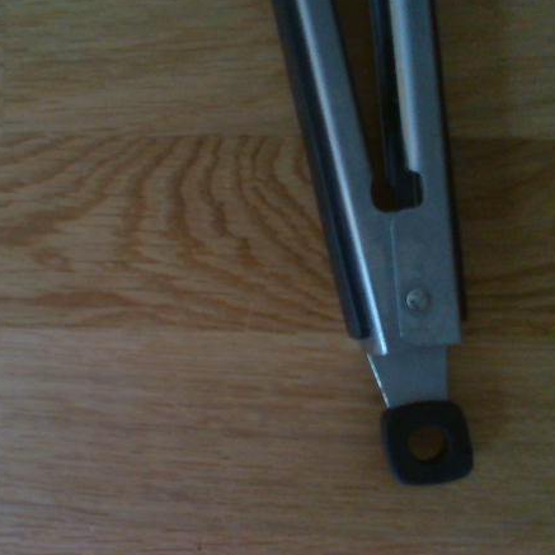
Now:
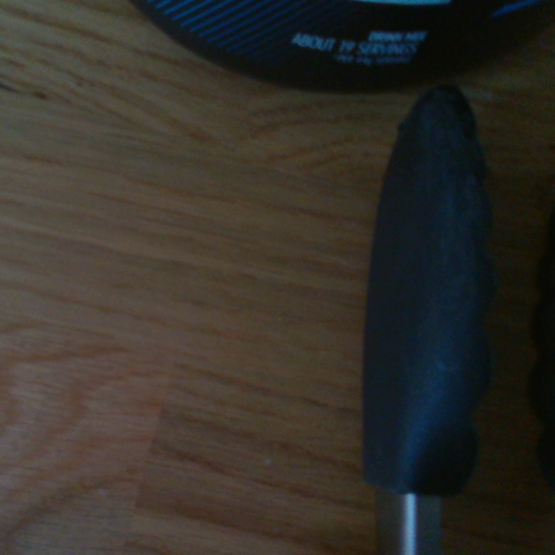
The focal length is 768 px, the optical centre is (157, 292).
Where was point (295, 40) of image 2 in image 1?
out of view
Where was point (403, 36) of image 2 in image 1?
out of view
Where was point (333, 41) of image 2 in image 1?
out of view
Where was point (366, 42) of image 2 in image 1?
out of view
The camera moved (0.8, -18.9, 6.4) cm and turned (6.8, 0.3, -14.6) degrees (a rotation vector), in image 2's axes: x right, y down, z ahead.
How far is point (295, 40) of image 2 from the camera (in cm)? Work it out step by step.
Same point in image 1: out of view, so can't triangulate
Estimated depth ≈ 15.0 cm
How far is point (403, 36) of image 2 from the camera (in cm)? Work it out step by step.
Same point in image 1: out of view, so can't triangulate
Estimated depth ≈ 14.6 cm
